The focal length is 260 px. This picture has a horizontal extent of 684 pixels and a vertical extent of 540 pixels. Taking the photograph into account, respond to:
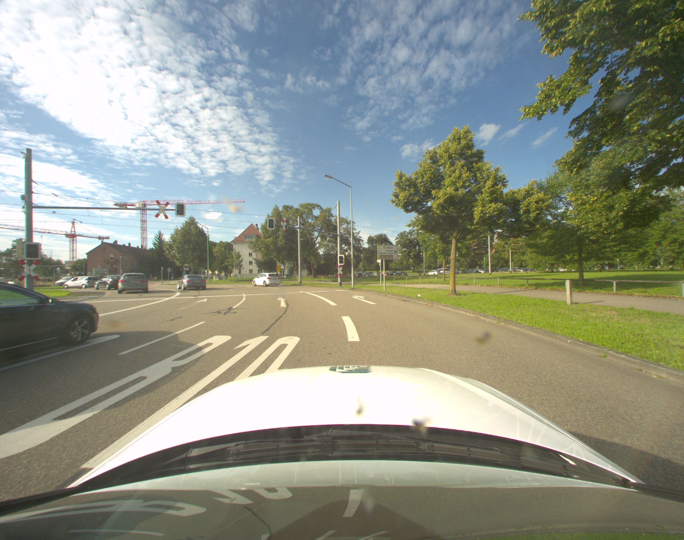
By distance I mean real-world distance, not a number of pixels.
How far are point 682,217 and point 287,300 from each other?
4537cm

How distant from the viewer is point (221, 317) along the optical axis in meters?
8.39

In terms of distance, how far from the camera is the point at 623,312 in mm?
7792

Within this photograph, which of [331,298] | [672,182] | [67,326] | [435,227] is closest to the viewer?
[67,326]

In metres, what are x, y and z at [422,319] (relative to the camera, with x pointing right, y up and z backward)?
(2.36, -1.55, -7.94)

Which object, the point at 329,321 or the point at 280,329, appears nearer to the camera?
the point at 280,329

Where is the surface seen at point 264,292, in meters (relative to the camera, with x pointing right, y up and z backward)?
(-6.45, -1.85, -19.93)

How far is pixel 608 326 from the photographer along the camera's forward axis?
20.1ft

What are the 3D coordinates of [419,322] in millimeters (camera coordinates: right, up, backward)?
(2129, -1556, -7535)

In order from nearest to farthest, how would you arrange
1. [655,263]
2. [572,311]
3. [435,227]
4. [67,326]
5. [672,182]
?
[67,326]
[672,182]
[572,311]
[435,227]
[655,263]

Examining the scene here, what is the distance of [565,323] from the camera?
6502 mm

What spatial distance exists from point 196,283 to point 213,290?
5.26 feet

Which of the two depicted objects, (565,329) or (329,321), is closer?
(565,329)

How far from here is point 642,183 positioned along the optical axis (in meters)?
5.96

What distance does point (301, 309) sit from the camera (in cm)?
1047

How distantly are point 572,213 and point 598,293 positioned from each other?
8.05 metres

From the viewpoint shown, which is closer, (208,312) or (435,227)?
(208,312)

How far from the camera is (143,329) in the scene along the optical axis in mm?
6771

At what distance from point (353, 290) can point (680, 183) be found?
17.0 meters

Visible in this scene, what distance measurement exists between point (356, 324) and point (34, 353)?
6.43 m

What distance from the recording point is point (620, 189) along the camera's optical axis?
252 inches

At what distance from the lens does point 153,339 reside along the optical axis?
5.72m

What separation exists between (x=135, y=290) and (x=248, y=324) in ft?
60.1
